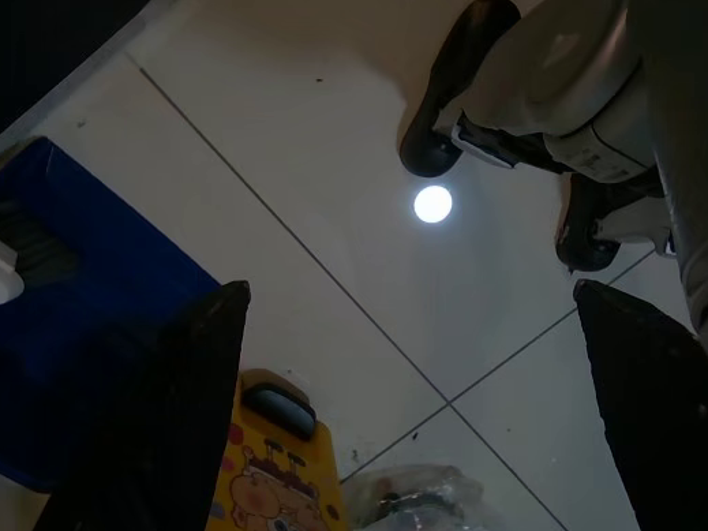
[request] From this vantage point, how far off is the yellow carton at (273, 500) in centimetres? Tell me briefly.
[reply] Seen from the camera, the yellow carton at (273, 500) lies at a depth of 55.6 centimeters.
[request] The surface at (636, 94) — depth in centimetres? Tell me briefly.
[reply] Relative to the camera, the surface at (636, 94) sits at a depth of 20.1 centimeters.
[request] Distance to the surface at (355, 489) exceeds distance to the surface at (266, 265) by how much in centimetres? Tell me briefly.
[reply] Depth-wise, the surface at (355, 489) exceeds the surface at (266, 265) by 11.9 centimeters.
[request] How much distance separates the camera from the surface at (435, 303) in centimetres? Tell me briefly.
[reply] The depth of the surface at (435, 303) is 65.0 centimeters.
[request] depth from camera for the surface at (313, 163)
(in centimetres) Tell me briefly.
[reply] The z-distance from the camera to the surface at (313, 163) is 58.3 centimeters.
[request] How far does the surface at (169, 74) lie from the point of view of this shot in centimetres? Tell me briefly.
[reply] The camera is separated from the surface at (169, 74) by 53.9 centimeters.
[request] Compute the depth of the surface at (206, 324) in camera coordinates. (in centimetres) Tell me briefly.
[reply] The z-distance from the camera to the surface at (206, 324) is 9.1 centimeters.
